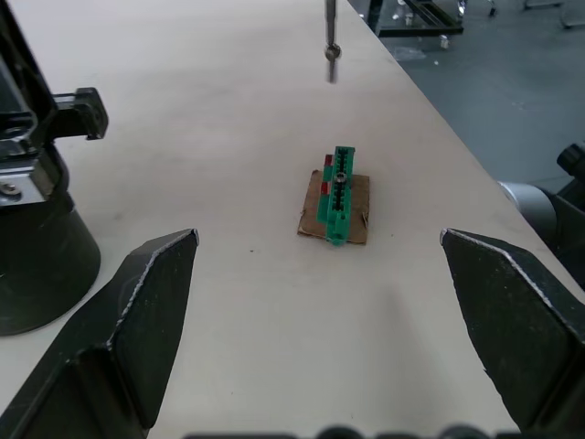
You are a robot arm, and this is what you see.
The distance of the spot at (420, 306) from the small green block @ (337, 204) is about 5.0 centimeters.
The distance of the spot at (249, 122) from the spot at (261, 260) is about 9.9 centimeters.
The distance of the spot at (451, 132) from the spot at (320, 225) is about 10.1 centimeters.
The distance of the spot at (196, 161) from the spot at (97, 305) is about 12.8 centimeters.
From the viewpoint of this photo, the spot at (320, 225) is 14.8 centimeters away.
The camera sees the small green block @ (337, 204) at a depth of 14.5 centimeters.
In camera coordinates, the spot at (451, 132) has a depth of 19.4 centimeters.
